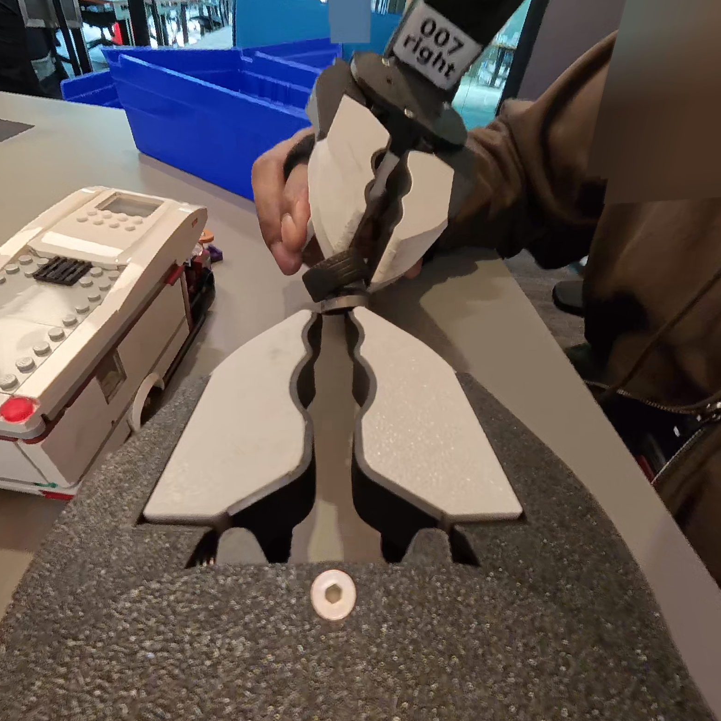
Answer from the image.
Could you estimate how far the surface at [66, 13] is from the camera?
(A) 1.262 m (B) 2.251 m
A
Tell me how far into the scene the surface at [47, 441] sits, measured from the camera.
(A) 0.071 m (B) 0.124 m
B
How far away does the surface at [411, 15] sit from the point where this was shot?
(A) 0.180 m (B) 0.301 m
A
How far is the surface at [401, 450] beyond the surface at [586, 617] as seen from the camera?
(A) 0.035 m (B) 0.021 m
B
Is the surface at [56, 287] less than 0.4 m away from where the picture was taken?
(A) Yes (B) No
A
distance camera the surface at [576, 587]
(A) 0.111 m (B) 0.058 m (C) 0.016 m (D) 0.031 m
B
